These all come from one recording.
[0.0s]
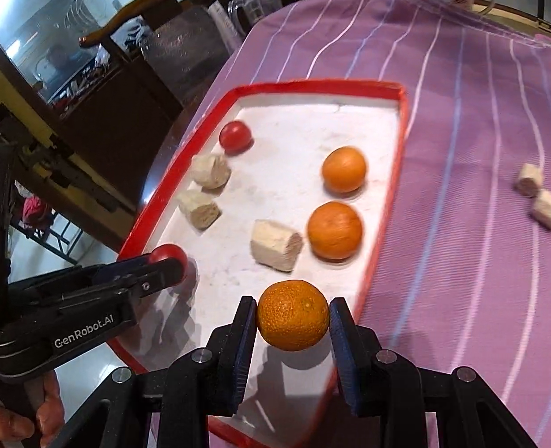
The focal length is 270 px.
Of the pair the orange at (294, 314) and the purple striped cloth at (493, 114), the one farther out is the purple striped cloth.
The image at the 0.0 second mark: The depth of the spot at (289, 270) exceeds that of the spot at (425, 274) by 3.2 cm.
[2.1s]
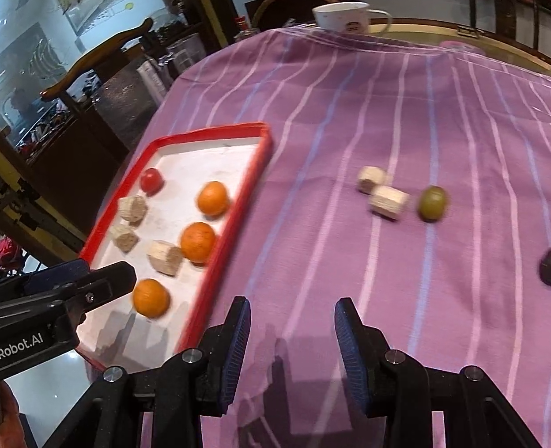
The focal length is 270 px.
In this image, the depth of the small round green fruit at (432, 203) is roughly 18.6 cm.
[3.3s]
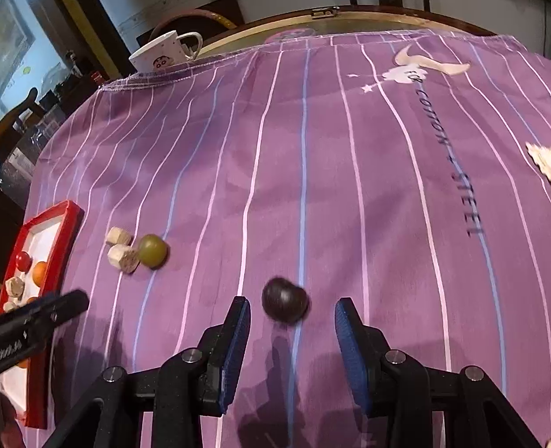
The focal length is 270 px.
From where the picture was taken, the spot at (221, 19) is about 121.9 cm away.
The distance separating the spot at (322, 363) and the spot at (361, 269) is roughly 6.1 cm.
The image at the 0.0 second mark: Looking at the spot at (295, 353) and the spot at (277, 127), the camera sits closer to the spot at (295, 353).
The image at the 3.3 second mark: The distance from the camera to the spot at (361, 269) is 15.9 cm.
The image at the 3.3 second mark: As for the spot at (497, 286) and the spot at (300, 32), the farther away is the spot at (300, 32).
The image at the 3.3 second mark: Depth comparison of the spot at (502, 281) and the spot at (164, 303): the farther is the spot at (164, 303).
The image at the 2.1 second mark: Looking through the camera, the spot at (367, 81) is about 34.6 cm away.
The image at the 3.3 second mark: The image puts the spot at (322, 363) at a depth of 13.7 cm.
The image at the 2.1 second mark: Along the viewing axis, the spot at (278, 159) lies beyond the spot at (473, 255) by 12.6 cm.
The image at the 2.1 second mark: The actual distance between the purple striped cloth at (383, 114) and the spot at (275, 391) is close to 30.6 cm.
